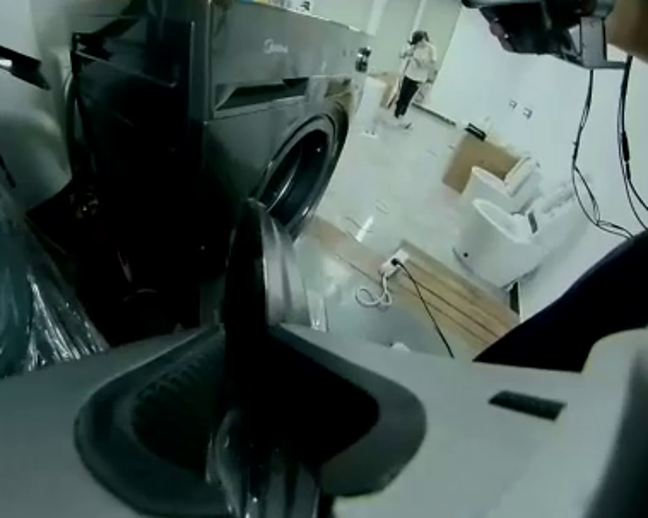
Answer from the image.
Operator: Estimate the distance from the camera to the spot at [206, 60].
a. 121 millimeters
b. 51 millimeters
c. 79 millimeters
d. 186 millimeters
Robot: d.
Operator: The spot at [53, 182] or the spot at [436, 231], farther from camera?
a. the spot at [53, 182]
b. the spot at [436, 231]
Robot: b.
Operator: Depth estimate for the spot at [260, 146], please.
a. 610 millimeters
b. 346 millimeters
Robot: b.
